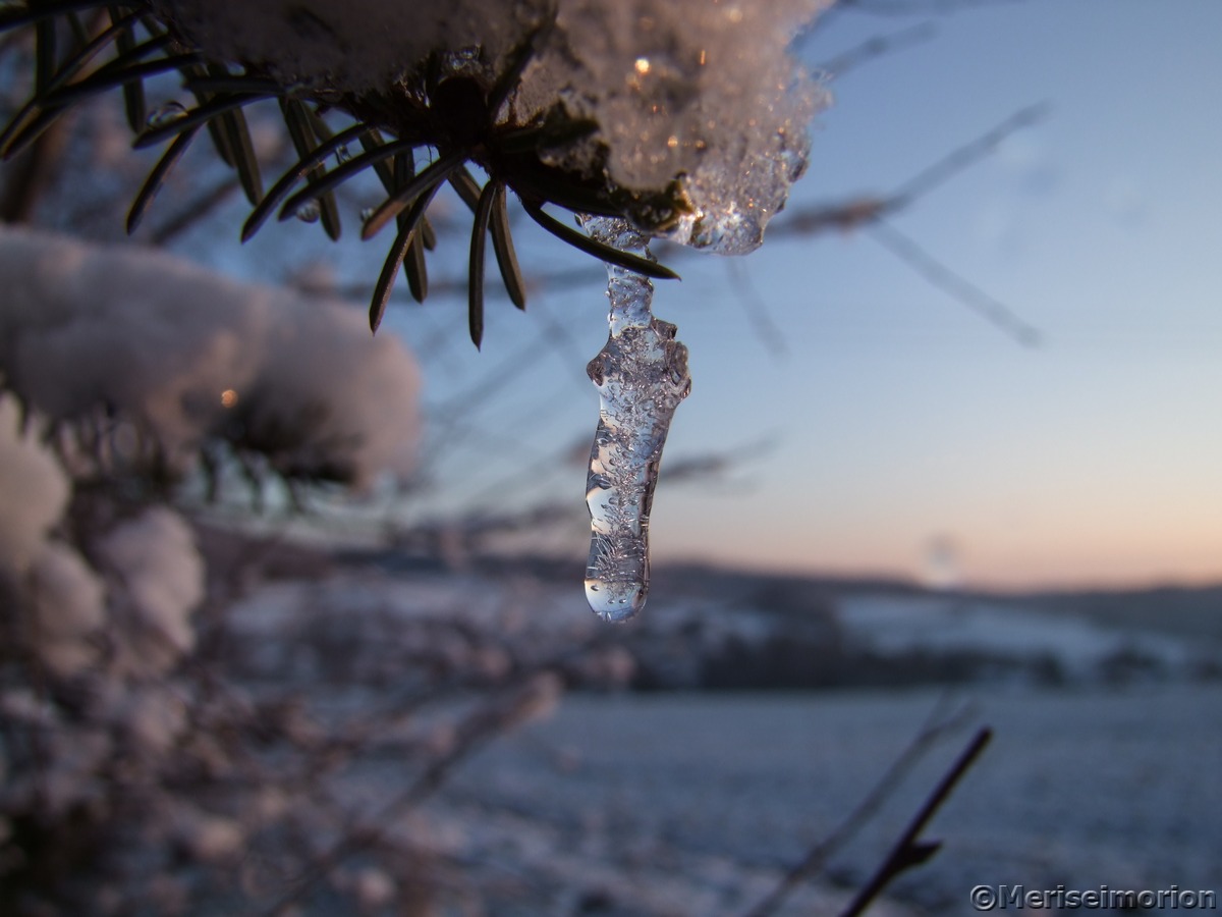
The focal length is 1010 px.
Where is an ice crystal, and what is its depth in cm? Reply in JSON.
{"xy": [628, 430], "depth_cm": 12.1}
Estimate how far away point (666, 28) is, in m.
0.086
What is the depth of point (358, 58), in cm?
9.6
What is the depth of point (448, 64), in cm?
9.8
